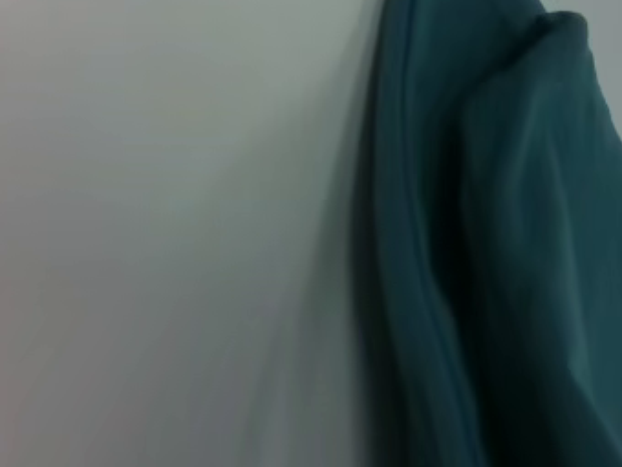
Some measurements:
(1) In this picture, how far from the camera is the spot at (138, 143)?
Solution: 16.2 cm.
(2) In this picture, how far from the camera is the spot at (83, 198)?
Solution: 15.2 cm.
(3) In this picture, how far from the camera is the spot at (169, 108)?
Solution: 16.8 cm.
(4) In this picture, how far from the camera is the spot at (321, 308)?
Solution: 20.0 cm.
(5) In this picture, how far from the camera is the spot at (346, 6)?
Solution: 21.8 cm.
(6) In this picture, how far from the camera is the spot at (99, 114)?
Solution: 15.6 cm.
